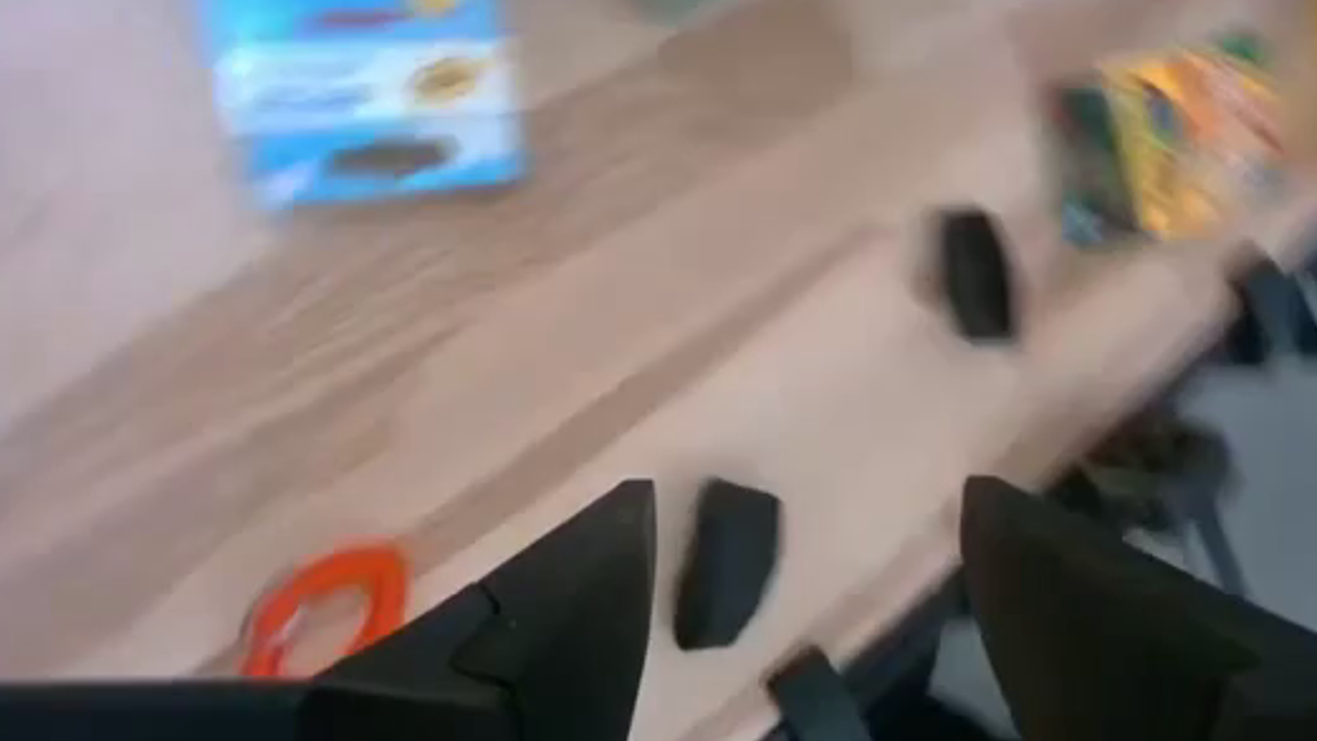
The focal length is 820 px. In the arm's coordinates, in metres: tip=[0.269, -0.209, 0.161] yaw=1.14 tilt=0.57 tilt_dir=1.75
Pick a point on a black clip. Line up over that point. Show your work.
Black clip: pixel (726, 562)
Going straight down, the gripper lands at: (526, 415)
Gap right in the picture ≈ 0.061 m
Gap up in the picture ≈ -0.050 m
Picture right, in the arm's axes = (cos(yaw), sin(yaw)) = (cos(1.14), sin(1.14)) = (0.418, 0.909)
Picture up, in the arm's axes = (-sin(yaw), cos(yaw)) = (-0.909, 0.418)
Move = gap right * picture right + gap up * picture up = 0.061 * (0.418, 0.909) + (-0.050) * (-0.909, 0.418) = (0.071, 0.035) m
Goal = tip + move = (0.269, -0.209) + (0.071, 0.035) = (0.340, -0.174) m
Distance to move = sqrt(0.071^2 + 0.035^2) = 0.079 m
Lined up before moving (within 0.02 m)? 0.079 >= 0.02, so no
